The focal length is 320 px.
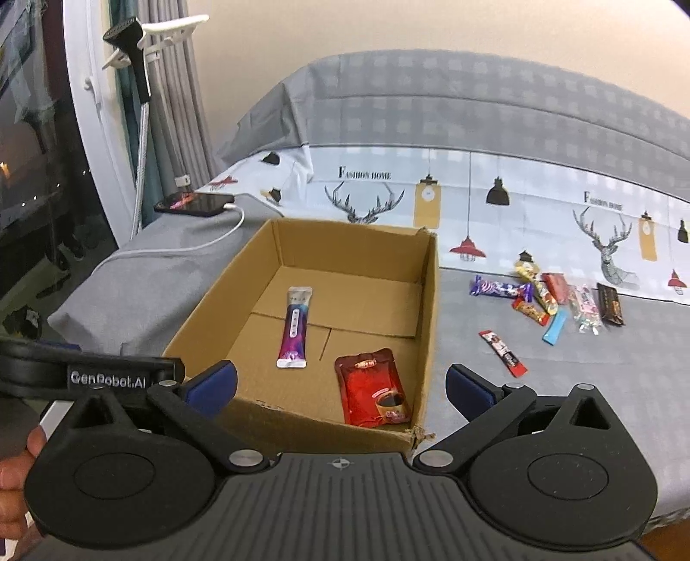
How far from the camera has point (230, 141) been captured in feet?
2.677

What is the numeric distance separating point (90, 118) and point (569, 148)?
1.420 meters

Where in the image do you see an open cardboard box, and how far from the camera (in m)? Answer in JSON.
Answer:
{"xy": [224, 297], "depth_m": 0.424}

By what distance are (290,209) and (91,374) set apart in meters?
0.555

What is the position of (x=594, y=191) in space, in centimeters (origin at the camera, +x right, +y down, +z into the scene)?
(59.7, -23.1, 57.1)

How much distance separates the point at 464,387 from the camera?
112 millimetres

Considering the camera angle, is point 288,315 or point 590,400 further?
point 288,315

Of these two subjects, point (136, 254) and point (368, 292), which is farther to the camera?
point (368, 292)

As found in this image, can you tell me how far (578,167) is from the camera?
22.60 inches

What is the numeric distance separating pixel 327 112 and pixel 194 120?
1.791 ft

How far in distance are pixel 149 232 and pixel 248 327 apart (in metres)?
0.233

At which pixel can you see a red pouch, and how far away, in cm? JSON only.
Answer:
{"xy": [374, 388], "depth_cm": 37.6}

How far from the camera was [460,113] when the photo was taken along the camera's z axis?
622mm

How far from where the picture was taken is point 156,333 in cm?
35.8

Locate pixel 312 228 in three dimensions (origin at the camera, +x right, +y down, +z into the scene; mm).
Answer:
(-52, -101, 532)

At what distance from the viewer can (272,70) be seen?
81.8 centimetres

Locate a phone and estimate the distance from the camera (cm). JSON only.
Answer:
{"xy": [194, 203], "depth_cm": 51.6}

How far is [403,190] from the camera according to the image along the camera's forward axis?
71.6 centimetres

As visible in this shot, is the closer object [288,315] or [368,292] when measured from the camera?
[288,315]

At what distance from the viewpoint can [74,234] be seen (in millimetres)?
1836
